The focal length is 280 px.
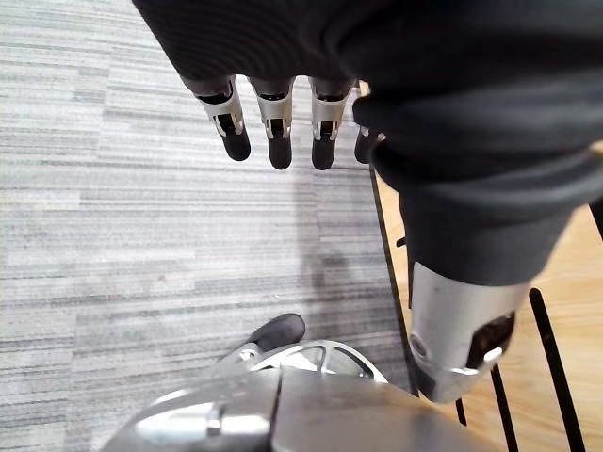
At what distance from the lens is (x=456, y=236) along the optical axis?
6.0cm

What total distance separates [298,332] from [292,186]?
344 mm

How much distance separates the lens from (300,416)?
12.0 centimetres

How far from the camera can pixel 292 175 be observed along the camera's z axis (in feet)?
2.346

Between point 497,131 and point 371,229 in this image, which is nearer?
point 497,131

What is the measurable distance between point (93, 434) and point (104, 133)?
591mm

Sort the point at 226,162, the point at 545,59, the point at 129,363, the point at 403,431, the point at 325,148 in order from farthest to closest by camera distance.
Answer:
1. the point at 226,162
2. the point at 129,363
3. the point at 325,148
4. the point at 403,431
5. the point at 545,59

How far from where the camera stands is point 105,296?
0.544 meters

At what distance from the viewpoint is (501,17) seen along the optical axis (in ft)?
0.126

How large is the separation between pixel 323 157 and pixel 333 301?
0.489 metres

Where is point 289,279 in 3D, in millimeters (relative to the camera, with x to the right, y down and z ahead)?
(-43, 99, 627)

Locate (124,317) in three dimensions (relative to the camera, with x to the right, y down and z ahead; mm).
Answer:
(-349, 158, 541)

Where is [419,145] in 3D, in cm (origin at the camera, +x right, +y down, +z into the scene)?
(2.1, -1.7, 5.4)

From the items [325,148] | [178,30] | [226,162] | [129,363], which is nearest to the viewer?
[178,30]

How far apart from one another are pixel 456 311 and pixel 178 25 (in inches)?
3.93

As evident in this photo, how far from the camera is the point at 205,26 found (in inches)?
2.84

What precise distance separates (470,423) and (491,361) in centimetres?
47.1

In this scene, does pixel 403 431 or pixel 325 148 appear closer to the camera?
pixel 403 431

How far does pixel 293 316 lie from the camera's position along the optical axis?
0.579 m

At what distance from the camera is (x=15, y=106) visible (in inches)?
23.68

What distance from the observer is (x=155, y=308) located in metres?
0.555

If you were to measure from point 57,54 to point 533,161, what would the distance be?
38.00 inches

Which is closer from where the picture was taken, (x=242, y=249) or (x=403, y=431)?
(x=403, y=431)
